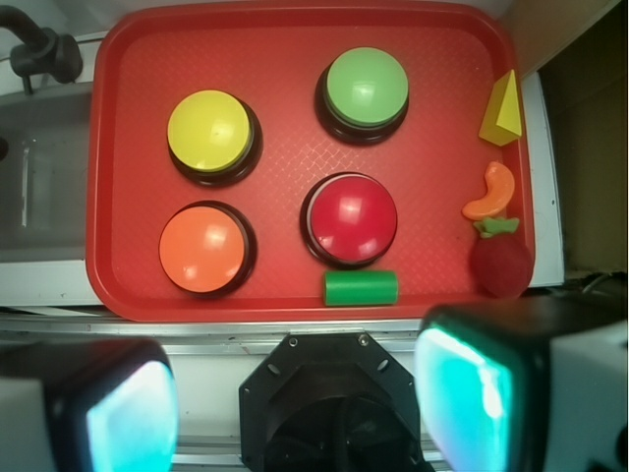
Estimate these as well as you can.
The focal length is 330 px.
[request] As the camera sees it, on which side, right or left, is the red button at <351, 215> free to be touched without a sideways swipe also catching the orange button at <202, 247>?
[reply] right
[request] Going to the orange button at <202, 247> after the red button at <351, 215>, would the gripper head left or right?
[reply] left
